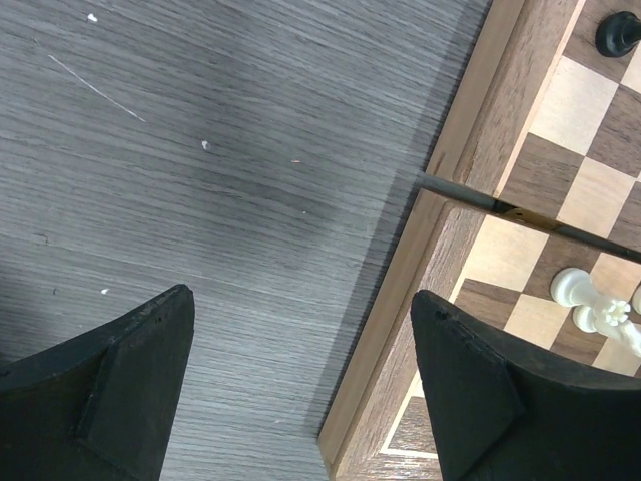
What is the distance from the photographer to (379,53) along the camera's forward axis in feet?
0.56

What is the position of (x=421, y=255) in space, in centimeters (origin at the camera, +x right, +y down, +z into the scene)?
(4.1, 0.6, 17.9)

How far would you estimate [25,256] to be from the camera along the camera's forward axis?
0.533 feet

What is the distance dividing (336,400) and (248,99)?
14.6cm

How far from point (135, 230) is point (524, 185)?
15.6 cm

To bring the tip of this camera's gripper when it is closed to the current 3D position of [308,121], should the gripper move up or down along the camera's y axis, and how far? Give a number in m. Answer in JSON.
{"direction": "up", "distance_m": 0.066}

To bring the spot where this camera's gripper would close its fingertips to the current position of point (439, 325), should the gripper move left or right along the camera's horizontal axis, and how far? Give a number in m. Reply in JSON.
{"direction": "right", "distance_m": 0.039}

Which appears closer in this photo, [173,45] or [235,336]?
[173,45]

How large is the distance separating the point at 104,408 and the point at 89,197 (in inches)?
4.09

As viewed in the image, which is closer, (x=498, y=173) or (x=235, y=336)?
(x=498, y=173)

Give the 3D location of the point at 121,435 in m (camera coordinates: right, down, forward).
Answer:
(-0.042, 0.042, 0.090)

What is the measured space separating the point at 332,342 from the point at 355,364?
0.59 inches

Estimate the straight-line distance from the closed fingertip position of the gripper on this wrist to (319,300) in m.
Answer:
0.05

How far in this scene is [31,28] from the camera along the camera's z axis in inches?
5.57

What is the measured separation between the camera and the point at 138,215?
0.17 meters

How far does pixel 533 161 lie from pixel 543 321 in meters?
0.07

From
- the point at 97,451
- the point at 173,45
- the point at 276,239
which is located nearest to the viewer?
the point at 97,451

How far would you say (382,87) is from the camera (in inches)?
6.94

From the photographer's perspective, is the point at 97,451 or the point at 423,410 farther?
the point at 423,410

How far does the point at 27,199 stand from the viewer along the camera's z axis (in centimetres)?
15.7

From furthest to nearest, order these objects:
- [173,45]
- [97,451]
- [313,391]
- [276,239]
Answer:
[313,391] → [276,239] → [173,45] → [97,451]

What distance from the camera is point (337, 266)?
0.20 m

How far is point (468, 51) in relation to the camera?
0.18 m

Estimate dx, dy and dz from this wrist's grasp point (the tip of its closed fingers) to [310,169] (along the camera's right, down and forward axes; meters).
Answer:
(0.003, -0.048, 0.030)

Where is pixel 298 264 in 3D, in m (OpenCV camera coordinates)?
(-0.010, 0.010, 0.191)

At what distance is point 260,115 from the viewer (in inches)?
6.62

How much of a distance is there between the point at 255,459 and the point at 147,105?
17.5cm
